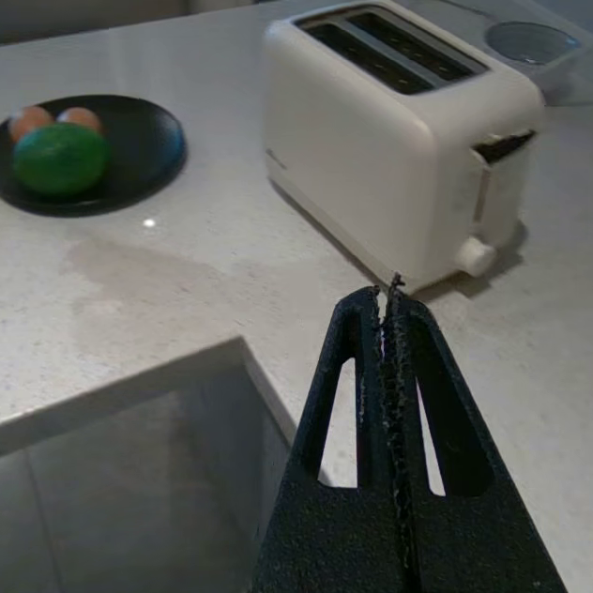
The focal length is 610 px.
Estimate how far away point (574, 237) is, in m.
0.555
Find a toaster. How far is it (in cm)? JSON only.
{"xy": [394, 141], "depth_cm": 40.7}
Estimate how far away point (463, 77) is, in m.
0.422
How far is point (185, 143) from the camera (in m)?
0.615
